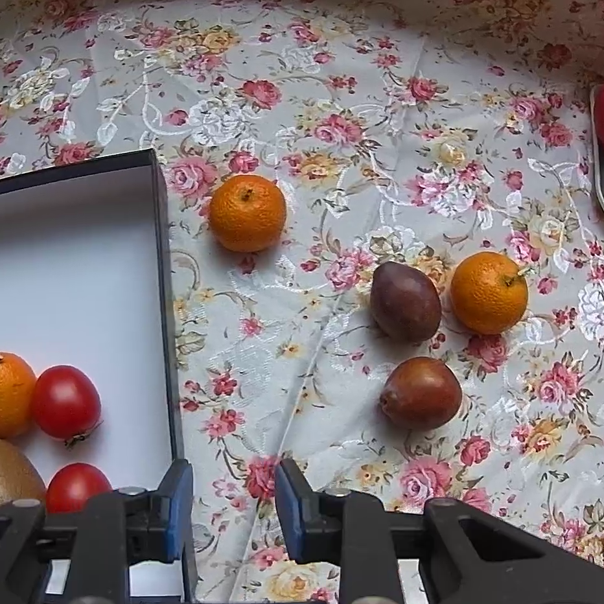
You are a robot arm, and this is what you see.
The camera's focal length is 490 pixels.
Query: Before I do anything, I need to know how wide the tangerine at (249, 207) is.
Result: roughly 3.9 centimetres
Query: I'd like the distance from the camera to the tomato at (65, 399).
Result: Maybe 21.9 centimetres.
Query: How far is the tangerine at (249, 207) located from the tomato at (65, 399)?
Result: 12.9 centimetres
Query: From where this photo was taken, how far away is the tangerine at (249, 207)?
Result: Maybe 23.1 centimetres.
